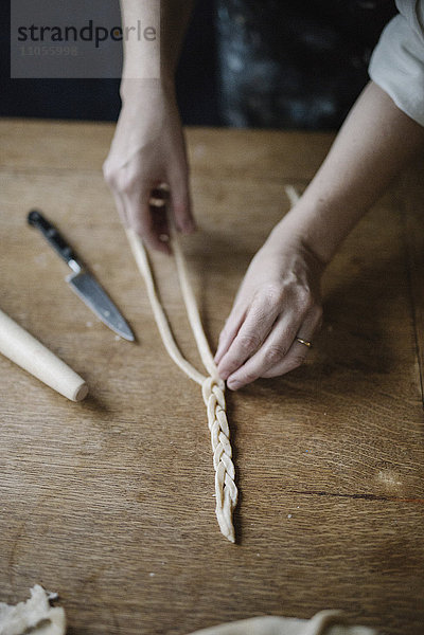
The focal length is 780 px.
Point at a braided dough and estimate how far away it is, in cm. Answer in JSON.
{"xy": [206, 382], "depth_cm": 74.3}
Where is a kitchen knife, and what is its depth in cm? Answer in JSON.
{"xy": [83, 278], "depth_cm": 81.1}
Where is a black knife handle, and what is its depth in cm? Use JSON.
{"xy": [51, 235], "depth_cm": 84.1}
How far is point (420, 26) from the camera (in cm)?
70.2
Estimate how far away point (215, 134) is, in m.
0.959
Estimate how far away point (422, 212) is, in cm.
88.1
